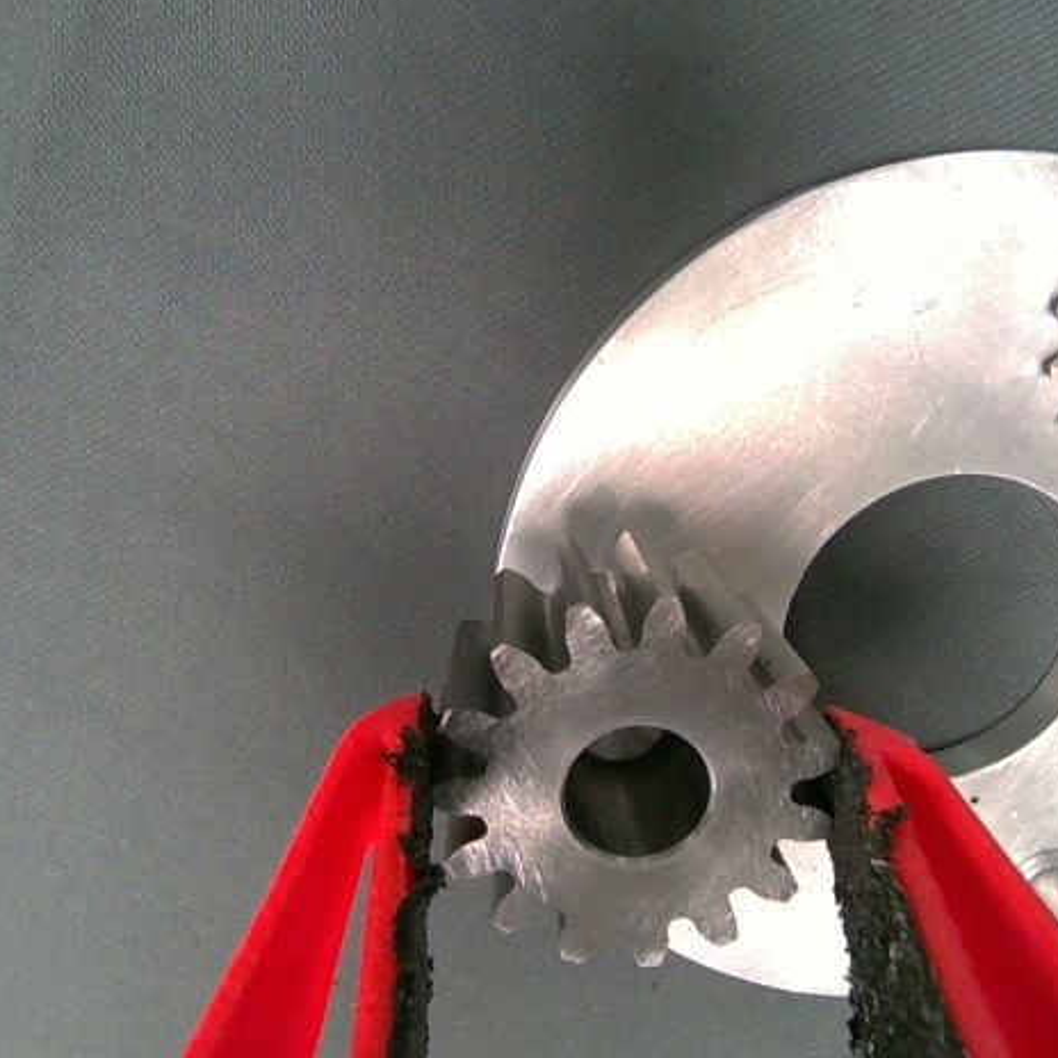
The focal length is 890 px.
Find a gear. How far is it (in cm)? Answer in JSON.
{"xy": [648, 755], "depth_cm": 9.8}
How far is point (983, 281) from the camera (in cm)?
11.9
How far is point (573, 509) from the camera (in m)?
0.12
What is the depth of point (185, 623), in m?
0.13
